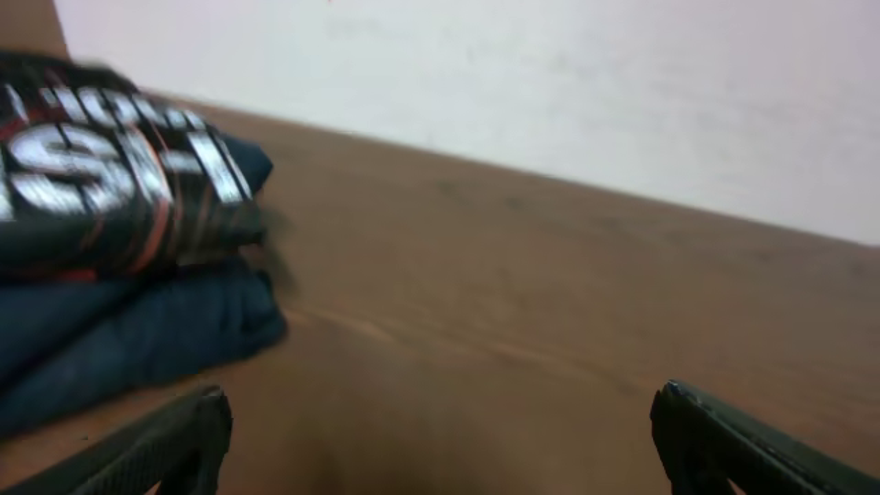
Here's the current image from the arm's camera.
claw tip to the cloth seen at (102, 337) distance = 20.8 centimeters
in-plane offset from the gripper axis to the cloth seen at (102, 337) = 16.8 centimeters to the left, 6.4 centimeters down
